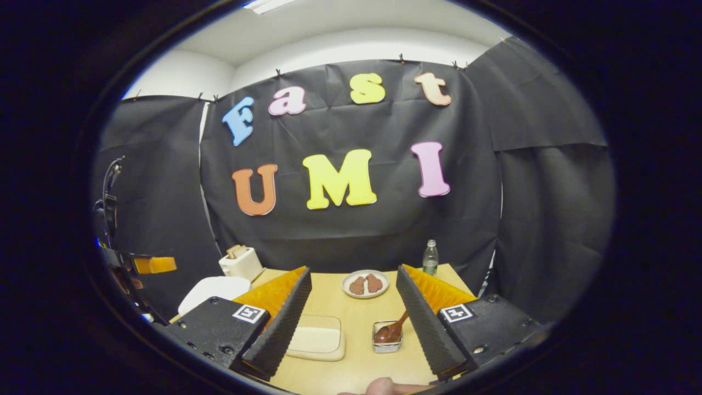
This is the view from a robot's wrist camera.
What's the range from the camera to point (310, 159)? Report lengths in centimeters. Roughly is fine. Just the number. 91
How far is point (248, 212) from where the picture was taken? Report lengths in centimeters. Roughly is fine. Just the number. 88
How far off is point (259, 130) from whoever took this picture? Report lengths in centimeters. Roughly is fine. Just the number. 86
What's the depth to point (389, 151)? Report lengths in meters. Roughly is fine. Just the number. 0.88
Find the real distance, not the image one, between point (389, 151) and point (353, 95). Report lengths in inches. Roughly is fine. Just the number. 18
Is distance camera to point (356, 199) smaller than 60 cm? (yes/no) no
